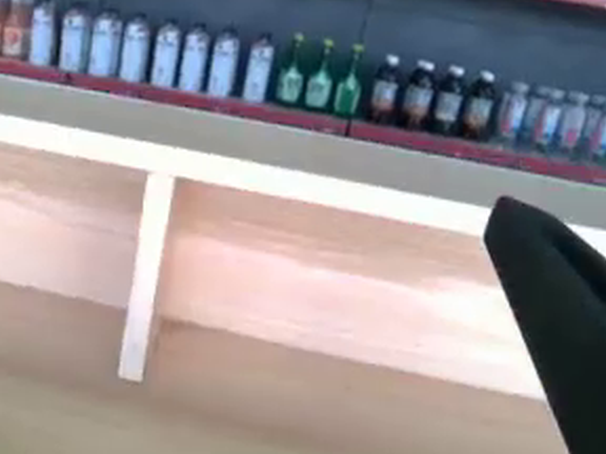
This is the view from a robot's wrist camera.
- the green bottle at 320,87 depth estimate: 183.5 centimetres
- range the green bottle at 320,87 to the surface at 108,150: 148.3 centimetres
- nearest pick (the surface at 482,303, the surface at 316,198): the surface at 316,198
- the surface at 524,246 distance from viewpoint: 12.1 centimetres
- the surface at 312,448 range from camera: 43.1 centimetres
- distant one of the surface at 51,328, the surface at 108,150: the surface at 51,328
